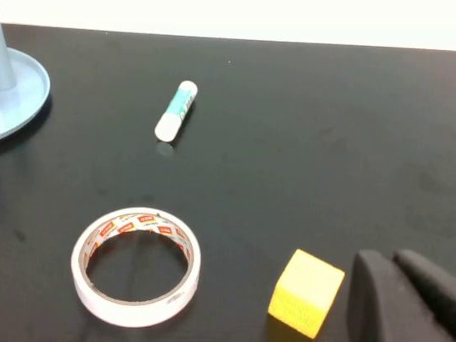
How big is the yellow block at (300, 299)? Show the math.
Physical size: about 4.9 cm
Edge pixels: (288, 325), (320, 260)
Size in pixels = sqrt((320 - 288)^2 + (325 - 260)^2) = 72 px
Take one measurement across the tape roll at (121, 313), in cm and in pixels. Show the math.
Physical size: about 9.1 cm
Edge pixels: (71, 267), (199, 267)
Size in pixels = 199 - 71 = 128 px
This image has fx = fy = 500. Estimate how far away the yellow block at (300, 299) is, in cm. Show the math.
Distance = focal length * physical size / size in pixels = 500 * 4.9 / 72 = 34.0 cm
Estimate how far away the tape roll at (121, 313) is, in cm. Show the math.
Distance = focal length * physical size / size in pixels = 500 * 9.1 / 128 = 35.5 cm
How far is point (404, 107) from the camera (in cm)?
56.7
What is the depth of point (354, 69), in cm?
62.4
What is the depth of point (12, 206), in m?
0.425
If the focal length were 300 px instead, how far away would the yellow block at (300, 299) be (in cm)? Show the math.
Distance = focal length * physical size / size in pixels = 300 * 4.9 / 72 = 20.4 cm
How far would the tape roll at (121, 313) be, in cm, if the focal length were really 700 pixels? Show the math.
Distance = focal length * physical size / size in pixels = 700 * 9.1 / 128 = 49.8 cm
